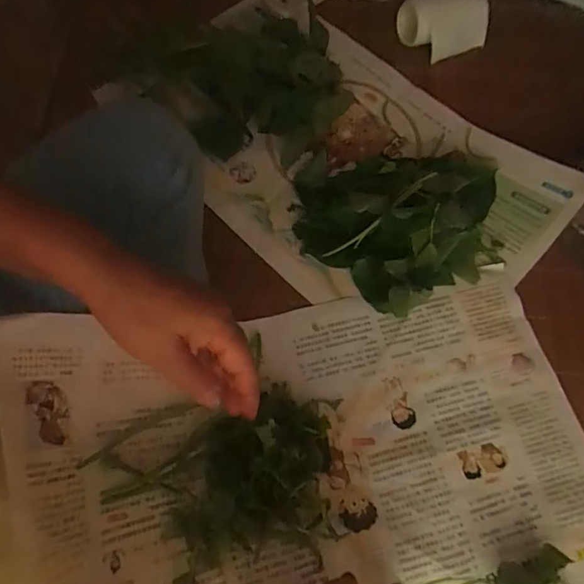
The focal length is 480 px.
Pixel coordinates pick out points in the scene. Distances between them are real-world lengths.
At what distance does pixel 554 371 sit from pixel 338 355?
0.781 ft

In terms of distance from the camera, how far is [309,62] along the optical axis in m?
0.657

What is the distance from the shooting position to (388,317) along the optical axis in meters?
0.529

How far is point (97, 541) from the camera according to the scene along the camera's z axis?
0.347m

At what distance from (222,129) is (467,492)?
50.9cm

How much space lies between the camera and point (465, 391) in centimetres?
50.6

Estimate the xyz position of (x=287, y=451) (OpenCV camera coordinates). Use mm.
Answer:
(-4, 144, 431)

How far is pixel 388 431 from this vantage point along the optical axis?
48.3 centimetres

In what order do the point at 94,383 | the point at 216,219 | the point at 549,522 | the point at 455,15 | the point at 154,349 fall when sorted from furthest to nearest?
the point at 455,15
the point at 216,219
the point at 549,522
the point at 94,383
the point at 154,349

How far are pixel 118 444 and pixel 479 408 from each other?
0.354 m

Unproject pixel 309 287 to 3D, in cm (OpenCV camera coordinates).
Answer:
(1.9, -0.5, 53.7)

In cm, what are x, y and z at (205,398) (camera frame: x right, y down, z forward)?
(-6.1, 7.5, 33.9)

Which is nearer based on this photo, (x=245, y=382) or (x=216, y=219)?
(x=245, y=382)

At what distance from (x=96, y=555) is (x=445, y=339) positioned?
0.384m

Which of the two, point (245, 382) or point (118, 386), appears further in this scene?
point (118, 386)

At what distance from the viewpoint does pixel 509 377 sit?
518 mm

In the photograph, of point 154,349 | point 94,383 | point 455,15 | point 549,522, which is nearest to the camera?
point 154,349

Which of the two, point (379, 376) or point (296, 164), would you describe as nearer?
point (379, 376)

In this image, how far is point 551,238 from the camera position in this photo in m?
0.591

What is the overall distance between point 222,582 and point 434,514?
20.6cm

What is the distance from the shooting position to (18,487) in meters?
0.305

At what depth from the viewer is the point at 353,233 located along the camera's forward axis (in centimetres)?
54.7

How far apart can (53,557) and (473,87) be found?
2.867 ft
